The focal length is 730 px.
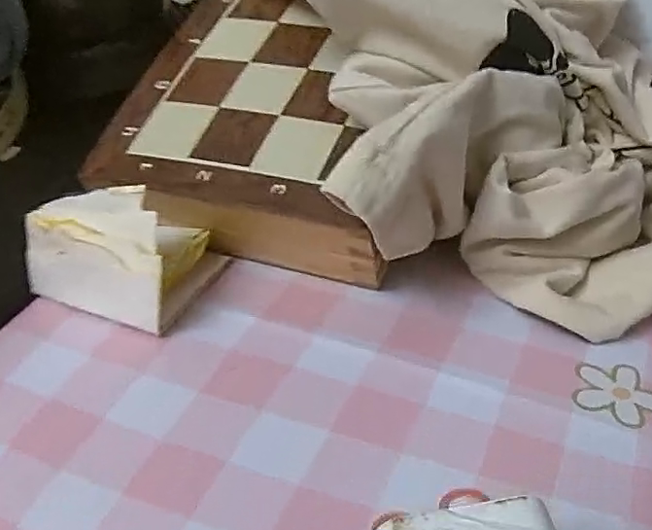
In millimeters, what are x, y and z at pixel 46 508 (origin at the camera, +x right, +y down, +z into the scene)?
(-95, 72, 217)

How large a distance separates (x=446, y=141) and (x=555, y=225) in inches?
2.46

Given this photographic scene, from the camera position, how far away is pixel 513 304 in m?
0.31

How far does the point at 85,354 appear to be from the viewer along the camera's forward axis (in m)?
0.28

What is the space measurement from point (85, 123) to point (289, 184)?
0.13 meters

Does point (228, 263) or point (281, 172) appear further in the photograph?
point (228, 263)

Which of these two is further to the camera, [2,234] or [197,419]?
[2,234]

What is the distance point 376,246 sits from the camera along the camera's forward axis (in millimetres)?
300

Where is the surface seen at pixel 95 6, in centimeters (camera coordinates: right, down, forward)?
(-12.5, -13.9, 35.3)

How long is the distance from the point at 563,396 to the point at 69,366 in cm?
19.4

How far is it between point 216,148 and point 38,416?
134 millimetres

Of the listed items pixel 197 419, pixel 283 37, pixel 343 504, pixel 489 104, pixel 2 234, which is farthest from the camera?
pixel 283 37

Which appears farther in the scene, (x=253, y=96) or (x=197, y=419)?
(x=253, y=96)

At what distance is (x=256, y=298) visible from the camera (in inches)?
12.31

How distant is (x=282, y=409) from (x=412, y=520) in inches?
4.36

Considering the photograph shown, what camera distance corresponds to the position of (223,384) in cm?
26.7

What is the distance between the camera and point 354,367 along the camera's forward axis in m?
0.28

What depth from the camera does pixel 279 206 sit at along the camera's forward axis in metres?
0.30

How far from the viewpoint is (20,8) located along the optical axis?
0.32 m

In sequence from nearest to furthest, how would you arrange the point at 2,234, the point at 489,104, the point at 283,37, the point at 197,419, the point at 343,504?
1. the point at 343,504
2. the point at 197,419
3. the point at 489,104
4. the point at 2,234
5. the point at 283,37

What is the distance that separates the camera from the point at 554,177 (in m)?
0.30

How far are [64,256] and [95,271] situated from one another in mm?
19

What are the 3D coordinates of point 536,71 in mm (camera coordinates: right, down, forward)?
(86, -87, 300)
